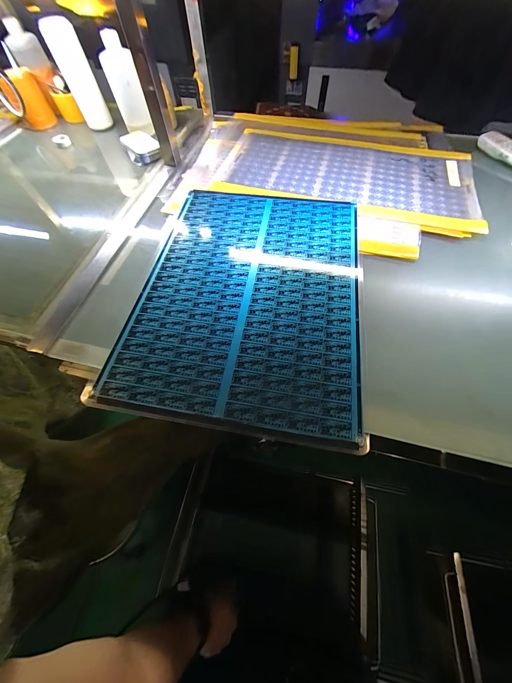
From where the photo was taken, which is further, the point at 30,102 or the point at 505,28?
the point at 505,28

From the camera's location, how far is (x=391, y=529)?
72.2 cm

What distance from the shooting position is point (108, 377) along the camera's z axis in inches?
12.87

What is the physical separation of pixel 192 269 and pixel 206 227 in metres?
0.103

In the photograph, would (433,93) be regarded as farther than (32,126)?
Yes

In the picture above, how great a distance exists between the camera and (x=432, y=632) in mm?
602

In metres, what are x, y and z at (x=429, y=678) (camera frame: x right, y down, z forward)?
(0.393, 0.761, 0.563)

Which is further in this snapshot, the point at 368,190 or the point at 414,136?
the point at 414,136

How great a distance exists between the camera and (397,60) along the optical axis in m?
0.938

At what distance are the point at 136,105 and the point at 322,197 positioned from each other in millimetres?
514

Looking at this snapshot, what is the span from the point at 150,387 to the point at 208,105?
71.1 cm

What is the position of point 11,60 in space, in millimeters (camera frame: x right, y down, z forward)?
(-534, -613, 544)

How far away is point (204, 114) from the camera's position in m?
0.641

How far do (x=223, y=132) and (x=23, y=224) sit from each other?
68.1 cm

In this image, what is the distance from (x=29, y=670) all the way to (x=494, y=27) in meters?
1.747

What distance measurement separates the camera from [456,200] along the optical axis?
485 millimetres

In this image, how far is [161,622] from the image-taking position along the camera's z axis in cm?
40.4

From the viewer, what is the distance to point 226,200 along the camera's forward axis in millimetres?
486

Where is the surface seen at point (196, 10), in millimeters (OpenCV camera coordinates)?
(-108, -598, 452)

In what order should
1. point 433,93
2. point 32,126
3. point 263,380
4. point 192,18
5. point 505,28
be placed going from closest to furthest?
point 263,380
point 192,18
point 32,126
point 505,28
point 433,93

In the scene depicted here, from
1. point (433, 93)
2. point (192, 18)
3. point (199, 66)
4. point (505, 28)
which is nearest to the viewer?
point (192, 18)

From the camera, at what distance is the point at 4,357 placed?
0.599 meters

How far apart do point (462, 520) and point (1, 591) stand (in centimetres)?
91.7
